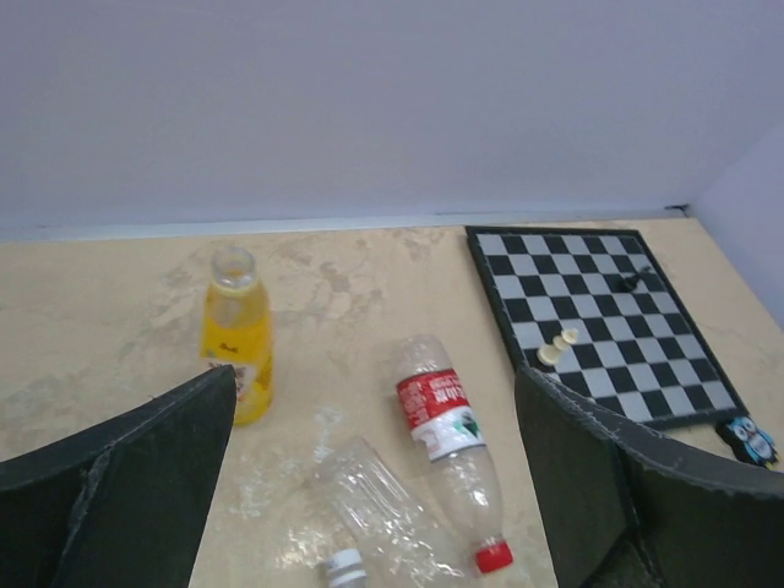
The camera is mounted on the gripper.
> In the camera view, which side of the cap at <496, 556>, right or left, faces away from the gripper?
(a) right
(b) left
(a) right
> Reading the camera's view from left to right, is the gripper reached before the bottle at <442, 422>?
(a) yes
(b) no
(a) yes
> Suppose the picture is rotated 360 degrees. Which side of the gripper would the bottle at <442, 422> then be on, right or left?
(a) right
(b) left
(a) right
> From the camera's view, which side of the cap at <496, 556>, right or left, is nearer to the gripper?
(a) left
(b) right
(a) left
